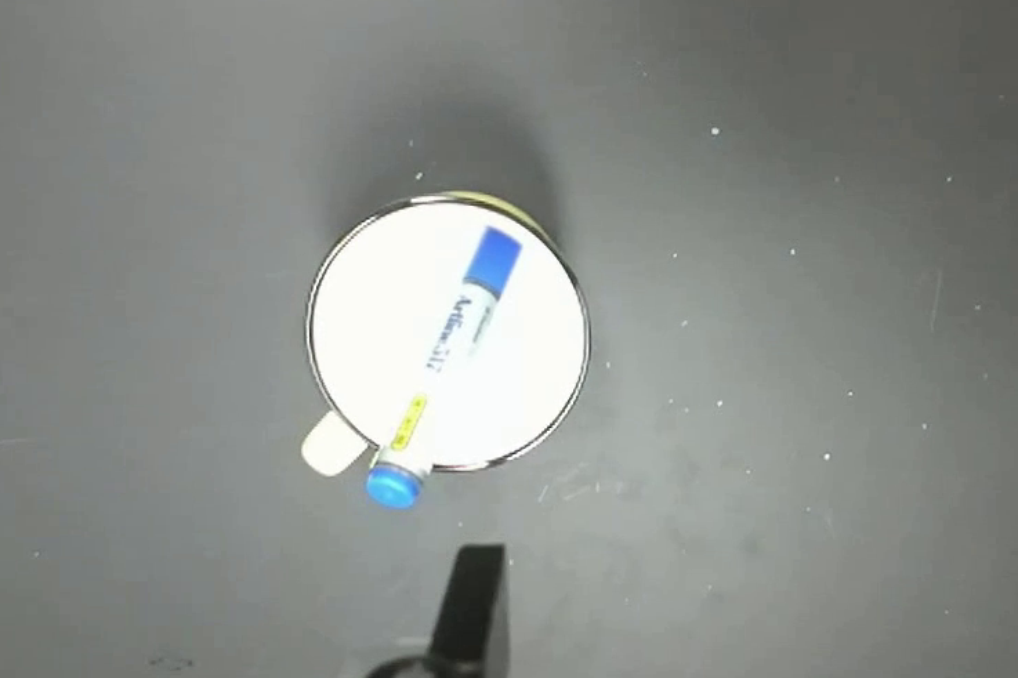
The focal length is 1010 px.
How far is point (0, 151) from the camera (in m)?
0.395
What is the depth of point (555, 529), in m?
0.467
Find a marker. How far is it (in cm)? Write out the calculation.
Location: (402, 461)
Edges: (384, 505), (503, 232)
Apparent size = √((503 − 384)² + (505 − 232)²) = 298 px
True size ≈ 10.0 cm
Depth = focal length × true size ÷ apparent size = 1010 × 10.0 ÷ 298 = 33.9 cm
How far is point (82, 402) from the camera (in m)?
0.432
